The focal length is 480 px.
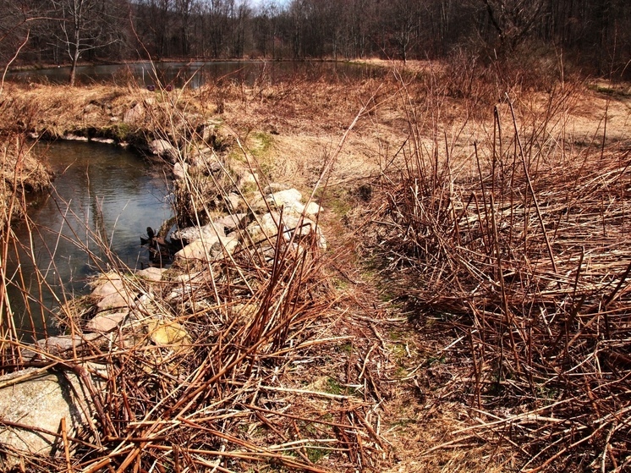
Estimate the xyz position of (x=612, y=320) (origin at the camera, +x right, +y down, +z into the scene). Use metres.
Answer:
(1.51, 0.42, 2.42)

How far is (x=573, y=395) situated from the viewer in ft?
7.08

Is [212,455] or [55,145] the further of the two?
[55,145]

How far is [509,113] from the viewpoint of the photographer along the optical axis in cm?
852

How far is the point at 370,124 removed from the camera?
29.3 ft

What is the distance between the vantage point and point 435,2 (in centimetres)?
3916

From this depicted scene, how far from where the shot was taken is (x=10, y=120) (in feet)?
19.1

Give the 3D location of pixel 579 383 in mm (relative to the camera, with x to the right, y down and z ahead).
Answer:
(1172, 652, 2119)

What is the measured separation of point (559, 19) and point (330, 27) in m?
26.8

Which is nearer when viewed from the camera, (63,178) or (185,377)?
(185,377)

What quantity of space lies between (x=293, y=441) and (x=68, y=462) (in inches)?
33.7

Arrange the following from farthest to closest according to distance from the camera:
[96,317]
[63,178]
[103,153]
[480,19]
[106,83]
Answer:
1. [480,19]
2. [106,83]
3. [103,153]
4. [63,178]
5. [96,317]

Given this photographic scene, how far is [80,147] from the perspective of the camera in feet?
38.6

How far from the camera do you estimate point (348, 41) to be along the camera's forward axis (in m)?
47.5

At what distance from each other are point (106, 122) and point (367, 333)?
12509 millimetres

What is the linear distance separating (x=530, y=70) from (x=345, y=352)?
35.0 ft

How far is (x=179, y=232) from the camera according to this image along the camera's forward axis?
16.3 ft

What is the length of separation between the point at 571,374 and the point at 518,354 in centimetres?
28

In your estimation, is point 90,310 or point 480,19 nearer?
point 90,310

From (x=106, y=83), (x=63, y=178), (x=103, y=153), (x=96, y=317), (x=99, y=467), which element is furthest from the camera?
(x=106, y=83)

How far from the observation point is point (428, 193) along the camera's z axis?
3943 millimetres

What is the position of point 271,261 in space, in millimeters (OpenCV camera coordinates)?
(-328, 187, 3527)

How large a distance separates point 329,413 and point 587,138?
7.29m
